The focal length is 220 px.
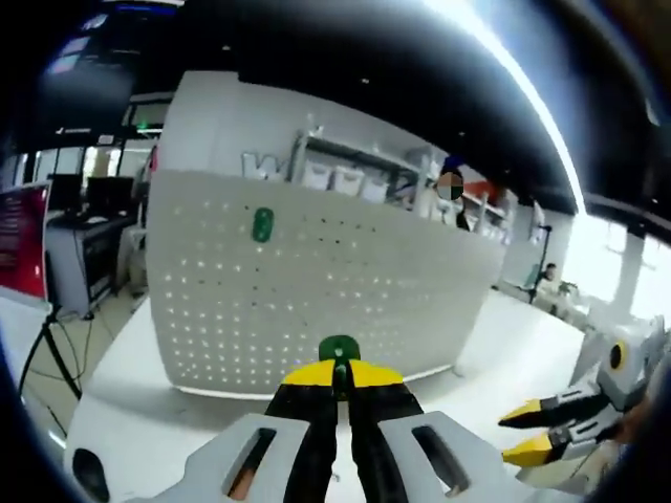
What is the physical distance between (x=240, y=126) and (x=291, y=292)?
2.670 meters

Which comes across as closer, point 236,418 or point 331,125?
point 236,418

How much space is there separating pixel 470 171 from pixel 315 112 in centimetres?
298.7

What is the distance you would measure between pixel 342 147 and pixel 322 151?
330 millimetres

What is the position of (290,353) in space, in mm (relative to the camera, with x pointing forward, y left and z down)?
(332, 77, 157)

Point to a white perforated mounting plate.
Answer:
(345, 283)

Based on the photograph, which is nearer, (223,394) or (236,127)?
(223,394)

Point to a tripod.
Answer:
(53,345)

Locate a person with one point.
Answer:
(451, 200)

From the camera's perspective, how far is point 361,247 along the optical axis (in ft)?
1.058

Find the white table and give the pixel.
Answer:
(136, 368)

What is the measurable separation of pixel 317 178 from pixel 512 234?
448.1 centimetres

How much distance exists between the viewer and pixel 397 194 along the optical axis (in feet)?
10.162

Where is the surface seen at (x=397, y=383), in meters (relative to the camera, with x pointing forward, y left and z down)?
(0.075, -0.023, 0.049)

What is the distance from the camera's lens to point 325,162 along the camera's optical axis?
2.579 metres

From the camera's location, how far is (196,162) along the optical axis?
2.041 m

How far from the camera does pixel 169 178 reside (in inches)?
8.14

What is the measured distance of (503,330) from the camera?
81.4 cm

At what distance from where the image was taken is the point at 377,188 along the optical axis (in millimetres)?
2383

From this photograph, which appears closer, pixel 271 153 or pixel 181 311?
pixel 181 311

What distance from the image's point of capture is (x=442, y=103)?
2112mm
